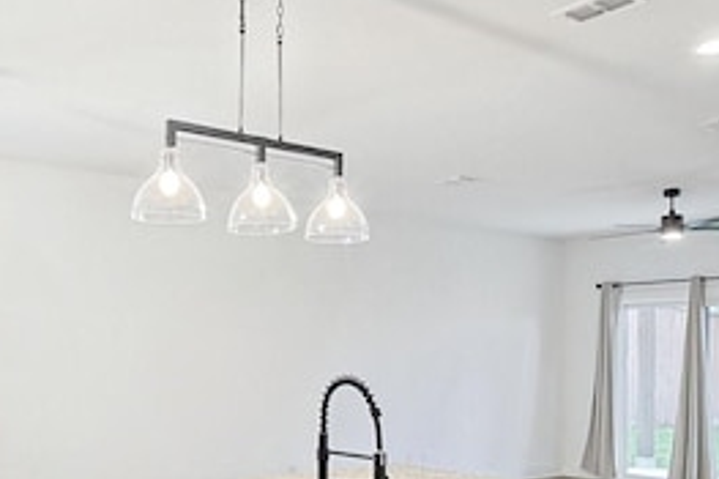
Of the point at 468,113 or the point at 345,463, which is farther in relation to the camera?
the point at 345,463

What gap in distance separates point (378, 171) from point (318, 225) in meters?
3.22

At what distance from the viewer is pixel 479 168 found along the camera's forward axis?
19.6 ft

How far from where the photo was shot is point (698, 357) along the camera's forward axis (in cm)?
820

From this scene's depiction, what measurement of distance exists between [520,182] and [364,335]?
220cm

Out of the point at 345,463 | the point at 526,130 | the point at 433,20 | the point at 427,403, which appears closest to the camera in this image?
the point at 433,20

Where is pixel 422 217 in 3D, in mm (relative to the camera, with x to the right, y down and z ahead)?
(568, -167, 8232)

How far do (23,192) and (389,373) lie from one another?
152 inches

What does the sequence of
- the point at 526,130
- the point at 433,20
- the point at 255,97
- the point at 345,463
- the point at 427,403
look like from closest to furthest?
1. the point at 433,20
2. the point at 255,97
3. the point at 526,130
4. the point at 345,463
5. the point at 427,403

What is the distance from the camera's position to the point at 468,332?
876 centimetres

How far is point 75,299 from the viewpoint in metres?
5.79

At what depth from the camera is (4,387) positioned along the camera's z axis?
5348 millimetres

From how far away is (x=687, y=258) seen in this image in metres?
8.69

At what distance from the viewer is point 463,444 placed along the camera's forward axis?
337 inches

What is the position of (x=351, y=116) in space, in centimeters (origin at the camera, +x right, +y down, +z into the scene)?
(-6, -62, 463)

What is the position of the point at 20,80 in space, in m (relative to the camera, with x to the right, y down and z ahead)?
(-1.58, -0.72, 3.95)

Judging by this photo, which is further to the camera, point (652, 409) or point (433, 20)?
point (652, 409)

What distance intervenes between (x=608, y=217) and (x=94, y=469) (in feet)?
16.6

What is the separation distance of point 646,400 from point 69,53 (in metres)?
7.47

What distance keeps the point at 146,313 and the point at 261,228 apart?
12.2 feet

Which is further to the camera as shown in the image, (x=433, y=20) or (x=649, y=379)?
(x=649, y=379)

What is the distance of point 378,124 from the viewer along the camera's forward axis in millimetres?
4812

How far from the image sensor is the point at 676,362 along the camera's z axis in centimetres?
893
